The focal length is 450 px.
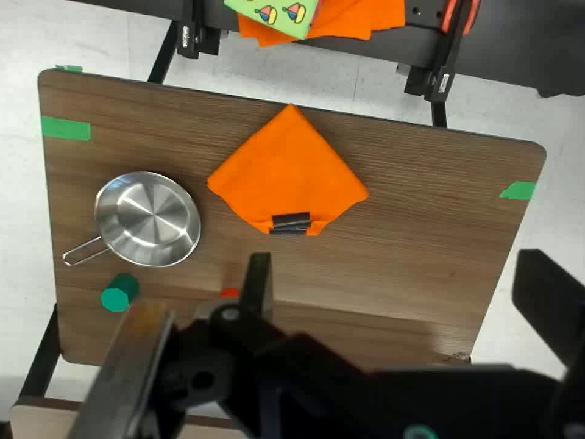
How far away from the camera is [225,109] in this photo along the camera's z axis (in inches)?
21.78

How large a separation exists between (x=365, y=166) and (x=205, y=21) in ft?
0.82

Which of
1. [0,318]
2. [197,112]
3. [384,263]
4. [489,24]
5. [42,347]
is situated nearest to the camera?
[489,24]

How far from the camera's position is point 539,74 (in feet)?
1.61

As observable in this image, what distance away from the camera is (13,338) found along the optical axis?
1655 millimetres

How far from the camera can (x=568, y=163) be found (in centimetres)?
124.7

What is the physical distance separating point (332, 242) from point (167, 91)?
28.6 cm

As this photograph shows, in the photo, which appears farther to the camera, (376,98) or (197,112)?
(376,98)

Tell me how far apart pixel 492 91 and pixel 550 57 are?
2.495 feet

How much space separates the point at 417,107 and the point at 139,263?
0.88 meters

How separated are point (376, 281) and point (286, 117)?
0.27 metres

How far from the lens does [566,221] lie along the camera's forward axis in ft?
4.33

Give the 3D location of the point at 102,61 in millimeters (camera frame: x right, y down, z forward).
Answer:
(-509, -424, 1231)

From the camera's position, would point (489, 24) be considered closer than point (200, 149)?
Yes

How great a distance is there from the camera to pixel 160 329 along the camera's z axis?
0.11m

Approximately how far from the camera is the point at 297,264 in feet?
2.09

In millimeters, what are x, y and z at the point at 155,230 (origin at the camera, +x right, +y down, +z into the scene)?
(-187, 15, 625)

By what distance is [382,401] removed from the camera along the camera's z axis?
0.07 m

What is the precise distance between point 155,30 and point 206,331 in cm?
124.0

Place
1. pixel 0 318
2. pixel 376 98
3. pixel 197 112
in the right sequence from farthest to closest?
pixel 0 318
pixel 376 98
pixel 197 112

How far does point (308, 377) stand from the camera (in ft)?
0.28

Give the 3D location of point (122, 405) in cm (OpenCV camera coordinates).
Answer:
(-3.2, 3.5, 8.5)
